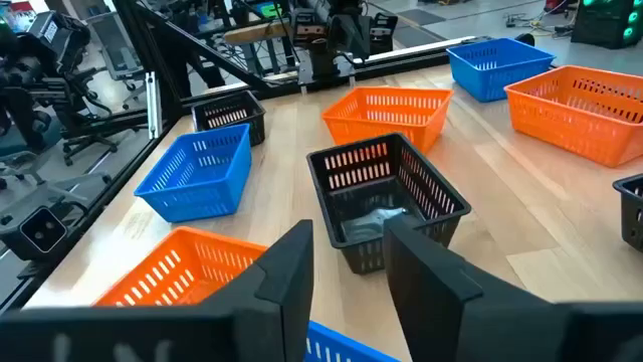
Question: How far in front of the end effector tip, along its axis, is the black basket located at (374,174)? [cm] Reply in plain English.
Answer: Along the tool axis, the black basket located at (374,174) sits beyond the tool tip by 28.3 centimetres.

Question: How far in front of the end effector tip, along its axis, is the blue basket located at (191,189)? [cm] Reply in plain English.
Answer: Along the tool axis, the blue basket located at (191,189) sits beyond the tool tip by 25.8 centimetres.

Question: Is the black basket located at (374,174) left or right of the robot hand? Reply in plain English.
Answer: In this image, the black basket located at (374,174) sits on the gripper's right.

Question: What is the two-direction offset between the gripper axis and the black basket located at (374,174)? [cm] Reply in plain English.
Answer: To line the gripper up with the black basket located at (374,174) in its own frame, it should move 5.6 centimetres right and 7.8 centimetres down.

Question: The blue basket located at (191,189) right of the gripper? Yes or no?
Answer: No.

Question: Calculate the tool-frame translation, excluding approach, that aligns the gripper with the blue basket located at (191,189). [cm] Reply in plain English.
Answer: To line the gripper up with the blue basket located at (191,189) in its own frame, it should move 16.3 centimetres left and 8.8 centimetres down.

